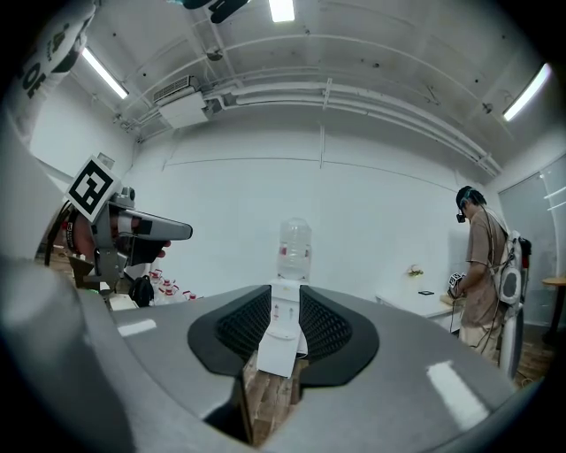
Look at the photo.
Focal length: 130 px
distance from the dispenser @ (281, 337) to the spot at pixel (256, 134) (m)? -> ~2.25 m
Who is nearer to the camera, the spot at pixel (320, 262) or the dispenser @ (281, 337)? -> The dispenser @ (281, 337)
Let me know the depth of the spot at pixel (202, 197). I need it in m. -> ~1.51 m
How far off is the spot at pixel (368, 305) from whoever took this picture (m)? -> ~0.07 m
